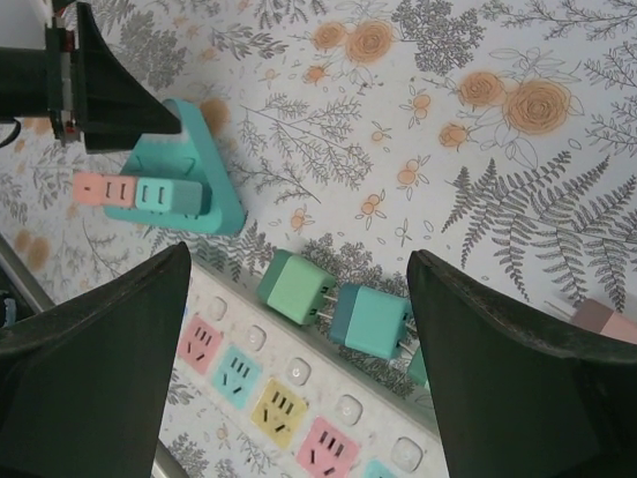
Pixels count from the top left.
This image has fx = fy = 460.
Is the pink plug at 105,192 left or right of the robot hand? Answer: Compared with the jaws, the pink plug at 105,192 is off to the left.
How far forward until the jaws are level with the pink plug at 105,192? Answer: To be level with the pink plug at 105,192, the gripper must still advance 165 millimetres.
